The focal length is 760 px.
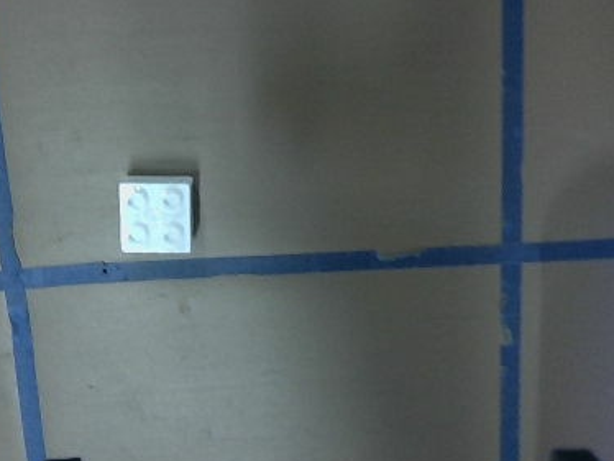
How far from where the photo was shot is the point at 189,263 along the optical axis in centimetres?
36.8

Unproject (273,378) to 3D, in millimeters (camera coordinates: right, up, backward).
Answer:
(-17, -74, -385)

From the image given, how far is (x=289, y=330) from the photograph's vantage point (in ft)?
1.25

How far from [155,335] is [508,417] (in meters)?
0.18

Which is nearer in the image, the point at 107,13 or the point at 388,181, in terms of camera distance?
the point at 107,13

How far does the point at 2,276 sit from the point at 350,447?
0.20 m

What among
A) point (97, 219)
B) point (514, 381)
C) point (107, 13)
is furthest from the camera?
point (514, 381)

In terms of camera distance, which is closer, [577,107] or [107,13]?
[107,13]

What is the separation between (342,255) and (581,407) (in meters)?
0.14

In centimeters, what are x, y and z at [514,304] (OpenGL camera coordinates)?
(10.1, -3.6, -38.2)

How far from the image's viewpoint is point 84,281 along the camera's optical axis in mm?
367

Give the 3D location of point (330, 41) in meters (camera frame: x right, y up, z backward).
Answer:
(0.011, 0.086, -0.347)

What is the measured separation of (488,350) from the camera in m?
0.39

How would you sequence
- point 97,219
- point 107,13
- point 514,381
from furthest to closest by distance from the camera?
point 514,381 > point 97,219 > point 107,13

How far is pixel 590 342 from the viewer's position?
0.39 metres

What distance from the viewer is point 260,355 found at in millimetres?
382

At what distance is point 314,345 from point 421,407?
0.06 metres

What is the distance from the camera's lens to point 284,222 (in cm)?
36.6

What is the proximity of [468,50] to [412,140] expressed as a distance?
0.05 metres

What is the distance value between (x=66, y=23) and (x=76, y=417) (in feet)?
0.64

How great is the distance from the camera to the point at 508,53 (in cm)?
35.3

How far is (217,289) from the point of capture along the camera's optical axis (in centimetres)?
37.2

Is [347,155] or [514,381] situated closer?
[347,155]
